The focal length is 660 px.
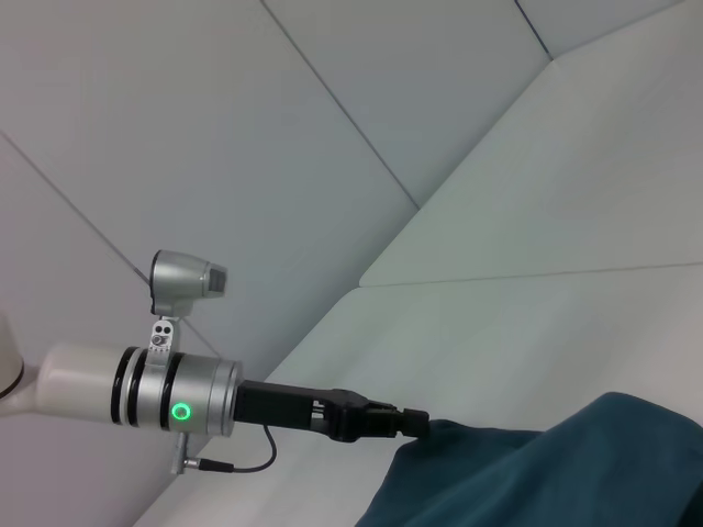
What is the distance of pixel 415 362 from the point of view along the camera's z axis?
2.245 feet

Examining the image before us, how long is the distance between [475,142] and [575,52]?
0.24m

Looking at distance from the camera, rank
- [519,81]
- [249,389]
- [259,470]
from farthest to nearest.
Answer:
[519,81] > [259,470] > [249,389]

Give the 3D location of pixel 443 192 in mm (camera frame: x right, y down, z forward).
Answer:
(135, -117, 1053)

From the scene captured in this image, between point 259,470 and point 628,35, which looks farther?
point 628,35

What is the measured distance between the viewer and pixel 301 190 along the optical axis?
3.298 feet

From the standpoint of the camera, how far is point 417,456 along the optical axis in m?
0.54

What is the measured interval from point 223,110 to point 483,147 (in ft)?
1.39

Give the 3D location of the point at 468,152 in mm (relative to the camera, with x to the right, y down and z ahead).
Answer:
(188, -196, 1136)

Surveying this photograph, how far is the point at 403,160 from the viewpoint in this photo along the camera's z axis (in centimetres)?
108.0

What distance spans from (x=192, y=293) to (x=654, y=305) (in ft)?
1.18

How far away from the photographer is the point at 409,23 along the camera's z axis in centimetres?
108.3

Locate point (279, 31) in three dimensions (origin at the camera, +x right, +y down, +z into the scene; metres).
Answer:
(-0.115, -0.347, 0.985)

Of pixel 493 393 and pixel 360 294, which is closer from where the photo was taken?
pixel 493 393

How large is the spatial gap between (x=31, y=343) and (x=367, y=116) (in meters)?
0.58

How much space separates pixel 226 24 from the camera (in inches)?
37.53

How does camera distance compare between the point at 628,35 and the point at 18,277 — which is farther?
the point at 628,35

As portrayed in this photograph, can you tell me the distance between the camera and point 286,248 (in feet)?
3.27

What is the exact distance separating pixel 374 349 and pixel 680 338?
0.37 m

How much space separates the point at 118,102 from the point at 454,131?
0.53 m

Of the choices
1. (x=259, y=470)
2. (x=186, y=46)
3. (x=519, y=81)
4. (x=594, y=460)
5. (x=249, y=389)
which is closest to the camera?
(x=594, y=460)

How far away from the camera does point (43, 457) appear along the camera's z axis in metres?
0.86

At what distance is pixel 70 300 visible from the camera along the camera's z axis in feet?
2.87
